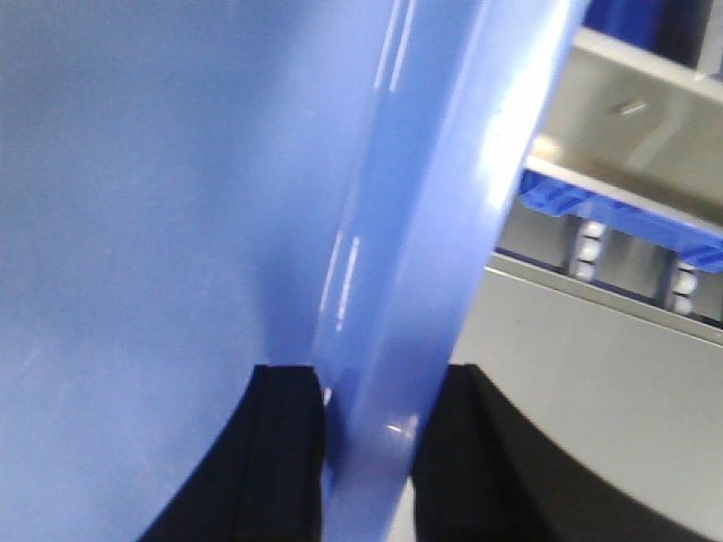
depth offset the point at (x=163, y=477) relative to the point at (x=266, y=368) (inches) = 2.4
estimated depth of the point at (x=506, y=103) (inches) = 3.3
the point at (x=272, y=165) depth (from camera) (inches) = 6.6
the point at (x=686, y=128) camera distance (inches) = 8.5
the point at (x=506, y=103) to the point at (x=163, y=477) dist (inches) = 5.8
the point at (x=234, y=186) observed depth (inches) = 6.6
